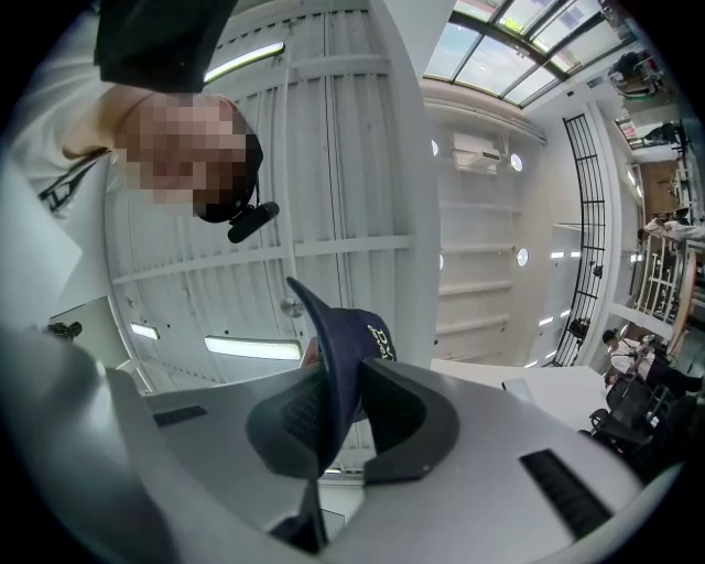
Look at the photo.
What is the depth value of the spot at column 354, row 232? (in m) Around 1.55 meters.
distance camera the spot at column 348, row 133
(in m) Around 1.33 meters.
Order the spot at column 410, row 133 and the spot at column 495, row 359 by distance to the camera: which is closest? The spot at column 410, row 133.
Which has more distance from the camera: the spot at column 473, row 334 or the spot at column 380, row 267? The spot at column 473, row 334.
